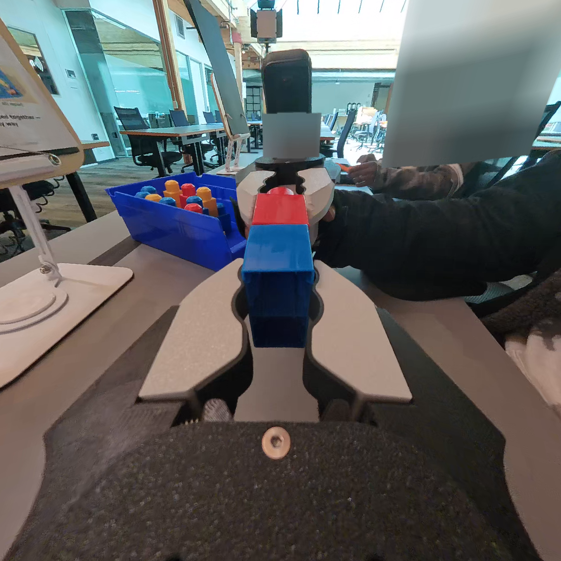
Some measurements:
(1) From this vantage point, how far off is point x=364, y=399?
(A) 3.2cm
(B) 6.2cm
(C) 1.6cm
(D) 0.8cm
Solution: (B) 6.2cm
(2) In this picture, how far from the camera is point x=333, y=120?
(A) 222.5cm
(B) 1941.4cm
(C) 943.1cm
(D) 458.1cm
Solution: (D) 458.1cm
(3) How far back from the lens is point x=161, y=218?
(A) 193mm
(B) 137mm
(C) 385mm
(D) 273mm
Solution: (C) 385mm
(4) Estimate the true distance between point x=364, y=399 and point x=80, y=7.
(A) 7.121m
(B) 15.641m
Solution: (A) 7.121m
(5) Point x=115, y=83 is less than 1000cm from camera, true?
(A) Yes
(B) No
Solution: (A) Yes
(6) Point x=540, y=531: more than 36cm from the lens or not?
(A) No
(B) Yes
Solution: (A) No
